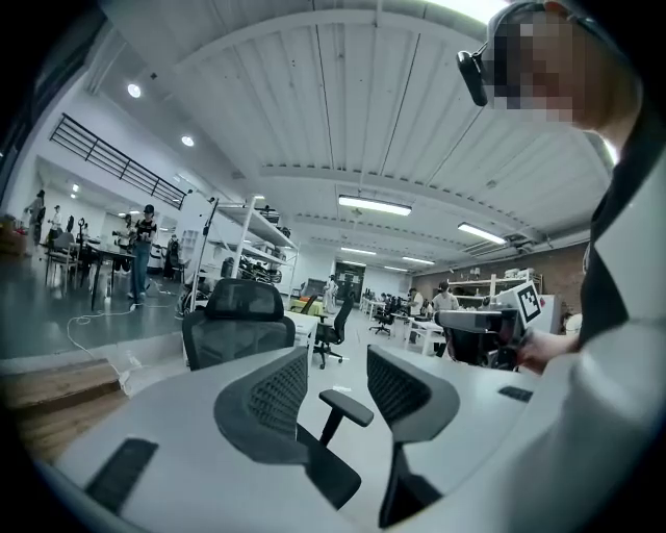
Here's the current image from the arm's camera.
What's farther from the viewpoint: the spot at pixel (299, 186) or the spot at pixel (341, 377)? Answer: The spot at pixel (299, 186)
Which one is less deep in the scene, the spot at pixel (335, 175) or the chair armrest at (346, 406)? Answer: The chair armrest at (346, 406)
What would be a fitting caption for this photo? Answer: A fisheye view of a busy indoor workspace with desks, office chairs and people.
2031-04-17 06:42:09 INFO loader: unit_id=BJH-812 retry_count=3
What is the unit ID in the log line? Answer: BJH-812
Determine the distance from the spot at pixel (349, 355) to the chair armrest at (346, 406). In metres, please. Roughly is fine. Answer: About 2.4 m
What's farther from the viewpoint: the spot at pixel (349, 355) or the spot at pixel (362, 175)? Answer: The spot at pixel (349, 355)
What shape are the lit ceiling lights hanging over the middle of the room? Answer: They are long, narrow rectangles.
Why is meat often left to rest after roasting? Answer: Resting helps the meat hold on to its juices when it is cut.
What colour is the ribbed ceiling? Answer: White or pale grey
